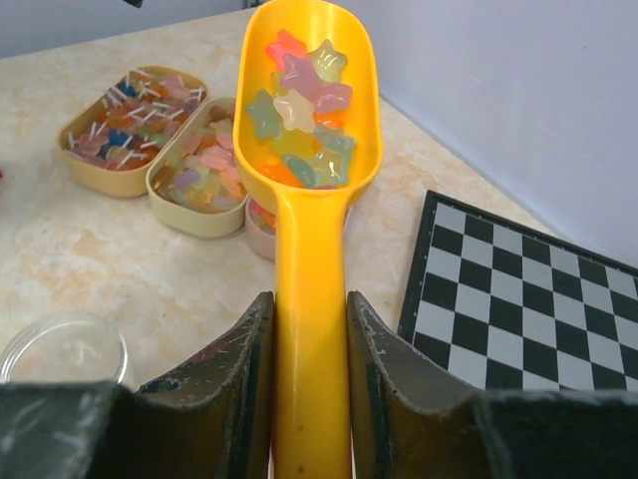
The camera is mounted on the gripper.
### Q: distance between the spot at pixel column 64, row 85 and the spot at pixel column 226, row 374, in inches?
23.4 in.

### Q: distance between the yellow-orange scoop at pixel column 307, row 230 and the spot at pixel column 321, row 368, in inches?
1.7 in.

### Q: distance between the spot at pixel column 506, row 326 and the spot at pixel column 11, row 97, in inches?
24.2 in.

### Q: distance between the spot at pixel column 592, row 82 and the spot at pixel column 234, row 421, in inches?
21.9 in.

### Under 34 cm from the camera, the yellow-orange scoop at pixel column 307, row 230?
Yes.

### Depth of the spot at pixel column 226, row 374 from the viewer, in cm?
8.1 cm.

